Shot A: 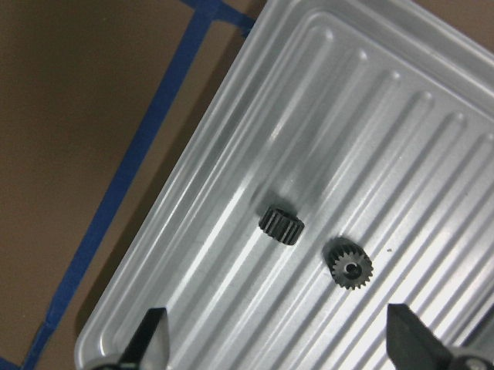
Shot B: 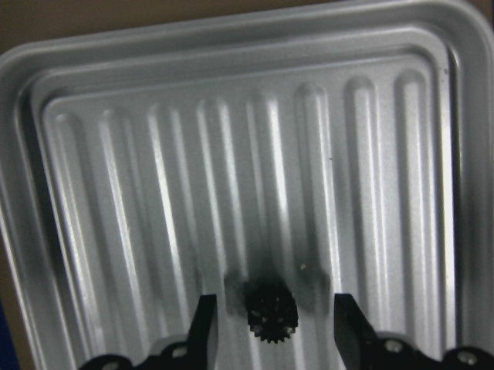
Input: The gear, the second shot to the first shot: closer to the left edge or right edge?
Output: right edge
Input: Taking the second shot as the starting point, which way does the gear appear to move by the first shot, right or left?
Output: right
